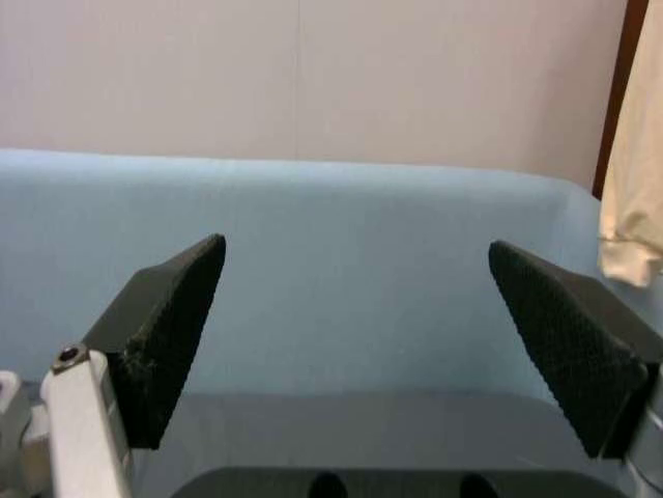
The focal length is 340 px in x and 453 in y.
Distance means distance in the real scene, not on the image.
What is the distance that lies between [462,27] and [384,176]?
477 mm

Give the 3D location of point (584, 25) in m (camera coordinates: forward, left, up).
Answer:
(0.765, -0.595, 0.391)

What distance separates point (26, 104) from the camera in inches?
28.05

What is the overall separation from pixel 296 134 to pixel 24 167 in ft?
1.605

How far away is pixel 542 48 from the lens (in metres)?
0.775

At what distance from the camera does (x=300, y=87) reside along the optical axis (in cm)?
74.8

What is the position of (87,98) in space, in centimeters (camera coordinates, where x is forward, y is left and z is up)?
(71.6, 51.8, 24.7)

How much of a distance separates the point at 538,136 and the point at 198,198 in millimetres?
809

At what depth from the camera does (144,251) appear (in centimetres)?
42.4

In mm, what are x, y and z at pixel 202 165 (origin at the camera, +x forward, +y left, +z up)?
(428, 160, 82)

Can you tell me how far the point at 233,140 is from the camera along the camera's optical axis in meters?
0.758

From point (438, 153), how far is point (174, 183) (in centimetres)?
62.0

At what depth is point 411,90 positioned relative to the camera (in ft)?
2.540

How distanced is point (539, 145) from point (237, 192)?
2.520 ft

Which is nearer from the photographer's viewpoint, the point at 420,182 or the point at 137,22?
the point at 420,182

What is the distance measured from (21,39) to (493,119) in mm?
1043

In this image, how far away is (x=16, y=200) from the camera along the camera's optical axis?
395 millimetres

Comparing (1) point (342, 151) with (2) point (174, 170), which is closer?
(2) point (174, 170)

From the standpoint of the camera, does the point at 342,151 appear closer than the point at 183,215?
No

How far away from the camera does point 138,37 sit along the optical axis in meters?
0.698

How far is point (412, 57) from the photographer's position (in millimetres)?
759
